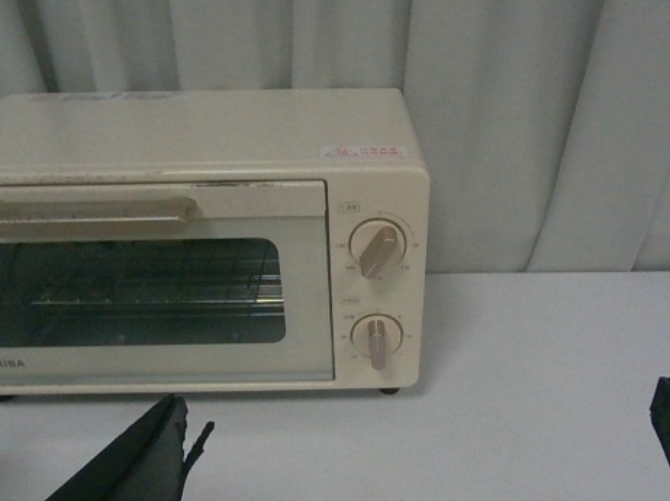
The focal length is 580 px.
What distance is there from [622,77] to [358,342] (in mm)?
322

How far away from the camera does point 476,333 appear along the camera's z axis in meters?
0.520

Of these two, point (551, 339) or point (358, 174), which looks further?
point (551, 339)

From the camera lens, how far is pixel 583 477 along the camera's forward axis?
0.378m

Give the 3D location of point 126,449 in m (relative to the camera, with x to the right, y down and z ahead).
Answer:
(-0.030, 0.028, 0.082)

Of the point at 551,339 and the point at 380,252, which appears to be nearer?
the point at 380,252

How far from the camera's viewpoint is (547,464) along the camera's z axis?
38.8 centimetres

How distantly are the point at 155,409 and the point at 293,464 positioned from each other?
0.325 metres

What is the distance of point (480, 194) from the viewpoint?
1.868ft

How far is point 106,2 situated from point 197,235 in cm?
25.2

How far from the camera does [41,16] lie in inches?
20.42

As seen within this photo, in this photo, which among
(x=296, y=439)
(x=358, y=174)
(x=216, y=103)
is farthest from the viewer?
(x=216, y=103)

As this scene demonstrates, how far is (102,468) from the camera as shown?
0.078m

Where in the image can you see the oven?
(161, 132)

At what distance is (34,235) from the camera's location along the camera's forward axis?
342 mm

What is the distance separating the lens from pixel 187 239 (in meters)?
0.378

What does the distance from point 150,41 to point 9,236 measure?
24.8cm

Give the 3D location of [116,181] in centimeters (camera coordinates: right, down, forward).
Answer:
(-13.1, -4.1, 35.2)
